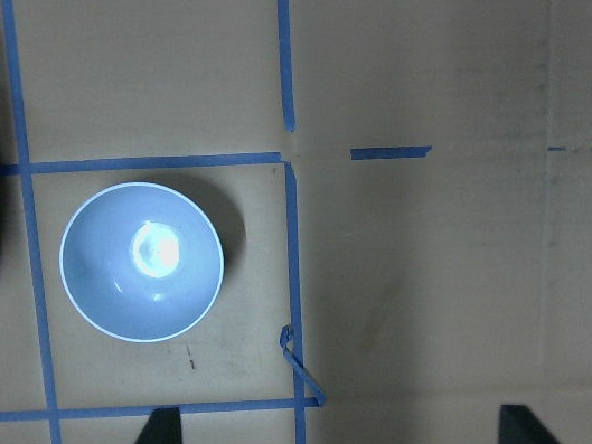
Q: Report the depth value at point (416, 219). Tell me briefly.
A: Point (416, 219) sits 479 millimeters from the camera.
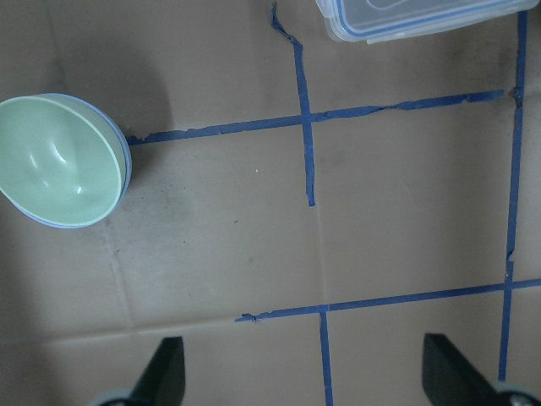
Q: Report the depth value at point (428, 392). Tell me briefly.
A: Point (428, 392) sits 141 millimeters from the camera.
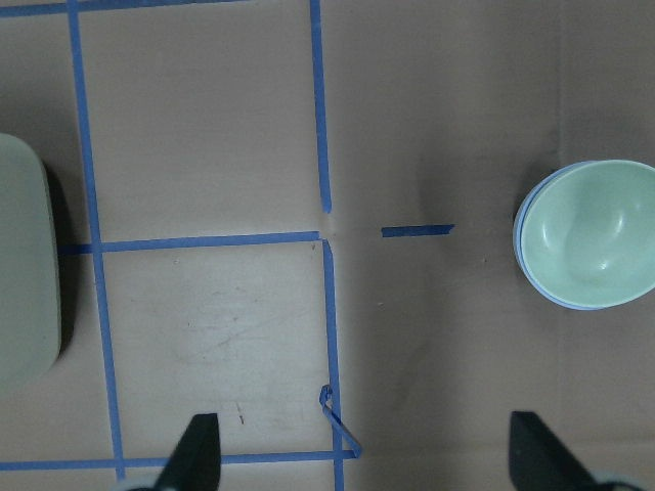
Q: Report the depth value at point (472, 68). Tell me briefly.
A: Point (472, 68) sits 465 millimeters from the camera.
